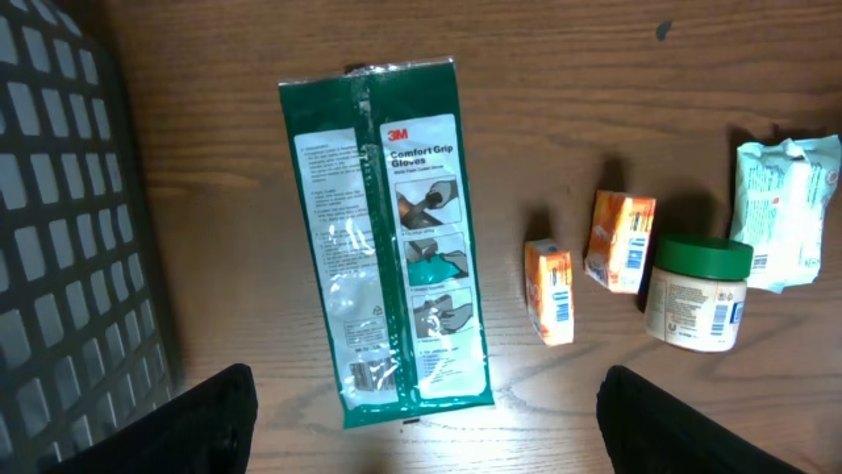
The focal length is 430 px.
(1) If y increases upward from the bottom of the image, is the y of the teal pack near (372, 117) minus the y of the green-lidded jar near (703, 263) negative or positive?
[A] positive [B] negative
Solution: [A] positive
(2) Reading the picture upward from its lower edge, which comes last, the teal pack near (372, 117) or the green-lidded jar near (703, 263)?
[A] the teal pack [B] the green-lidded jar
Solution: [A] the teal pack
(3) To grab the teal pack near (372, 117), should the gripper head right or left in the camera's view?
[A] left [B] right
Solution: [A] left
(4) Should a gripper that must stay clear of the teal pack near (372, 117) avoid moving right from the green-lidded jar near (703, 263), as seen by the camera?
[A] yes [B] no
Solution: [B] no
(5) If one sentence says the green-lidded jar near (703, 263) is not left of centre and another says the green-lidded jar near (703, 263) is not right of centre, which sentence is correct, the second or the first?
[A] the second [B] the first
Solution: [B] the first
